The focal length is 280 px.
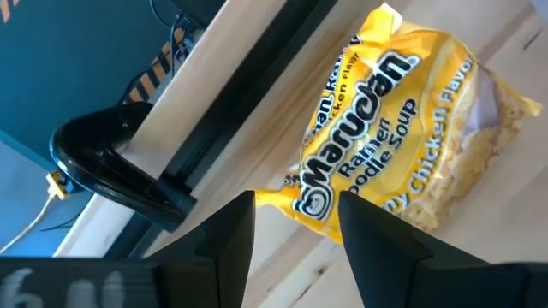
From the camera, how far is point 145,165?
15.8cm

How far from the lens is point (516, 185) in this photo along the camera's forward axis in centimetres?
18.7

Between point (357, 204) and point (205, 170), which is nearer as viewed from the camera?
point (357, 204)

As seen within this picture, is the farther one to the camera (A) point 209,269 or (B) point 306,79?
(B) point 306,79

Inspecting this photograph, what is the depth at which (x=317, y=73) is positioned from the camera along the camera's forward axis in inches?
6.26

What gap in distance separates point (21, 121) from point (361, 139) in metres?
1.21

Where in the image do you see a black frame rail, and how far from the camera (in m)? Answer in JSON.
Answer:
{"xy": [217, 103], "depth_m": 0.148}

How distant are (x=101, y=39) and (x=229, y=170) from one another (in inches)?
36.32

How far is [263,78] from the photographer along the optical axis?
0.14m

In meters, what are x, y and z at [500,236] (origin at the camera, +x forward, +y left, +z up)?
(0.199, -0.163, -0.058)

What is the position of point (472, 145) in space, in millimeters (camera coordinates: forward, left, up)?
(138, -99, 5)

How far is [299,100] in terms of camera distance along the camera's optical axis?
163 mm

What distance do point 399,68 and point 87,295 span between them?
13.0 cm

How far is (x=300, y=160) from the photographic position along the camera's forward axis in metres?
0.13

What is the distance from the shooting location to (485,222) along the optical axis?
0.20 meters

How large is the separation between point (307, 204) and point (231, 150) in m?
0.06

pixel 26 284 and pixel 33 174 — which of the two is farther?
pixel 33 174

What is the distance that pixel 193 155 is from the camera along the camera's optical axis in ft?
0.50
